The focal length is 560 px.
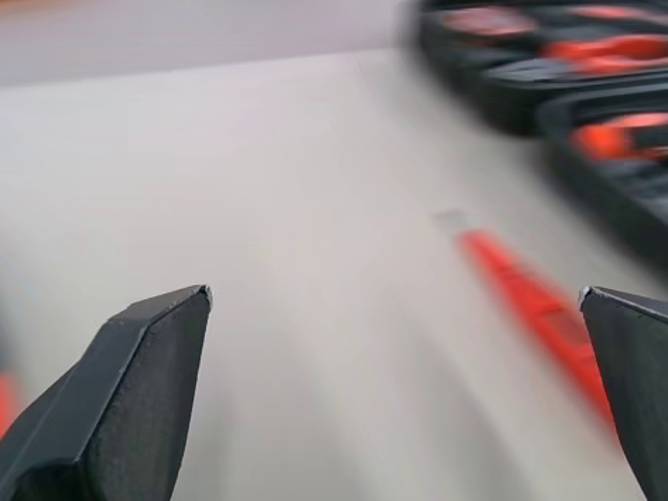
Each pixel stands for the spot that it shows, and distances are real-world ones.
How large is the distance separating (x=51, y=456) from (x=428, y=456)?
110mm

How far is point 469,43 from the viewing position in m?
0.313

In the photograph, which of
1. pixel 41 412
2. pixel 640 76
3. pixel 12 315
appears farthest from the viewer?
pixel 640 76

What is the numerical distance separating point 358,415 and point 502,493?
4.3 cm

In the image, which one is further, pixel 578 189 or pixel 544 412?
pixel 578 189

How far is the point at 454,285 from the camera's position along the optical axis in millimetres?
197

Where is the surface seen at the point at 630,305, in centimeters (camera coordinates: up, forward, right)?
(-0.9, 8.6, 4.7)

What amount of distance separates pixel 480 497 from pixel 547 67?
0.788 feet

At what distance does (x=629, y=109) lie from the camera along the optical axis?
0.270 m

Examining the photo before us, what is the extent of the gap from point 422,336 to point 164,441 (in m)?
0.113

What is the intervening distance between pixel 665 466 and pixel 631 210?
0.507 ft

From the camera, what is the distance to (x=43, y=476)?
0.057 meters

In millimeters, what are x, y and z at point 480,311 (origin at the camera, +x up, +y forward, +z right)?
(-21, 188, 50)

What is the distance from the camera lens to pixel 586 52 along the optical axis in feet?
1.025

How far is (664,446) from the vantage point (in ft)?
0.246

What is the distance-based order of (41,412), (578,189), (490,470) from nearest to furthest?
(41,412) → (490,470) → (578,189)

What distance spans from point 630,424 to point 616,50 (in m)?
0.311

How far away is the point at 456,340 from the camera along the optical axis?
0.178 meters

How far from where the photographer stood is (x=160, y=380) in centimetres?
7.8

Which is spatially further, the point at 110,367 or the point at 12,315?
the point at 12,315

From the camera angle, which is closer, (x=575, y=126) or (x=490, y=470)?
(x=490, y=470)

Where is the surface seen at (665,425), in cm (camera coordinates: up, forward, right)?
(-2.5, 7.5, 4.7)

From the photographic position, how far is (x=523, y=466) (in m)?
0.144
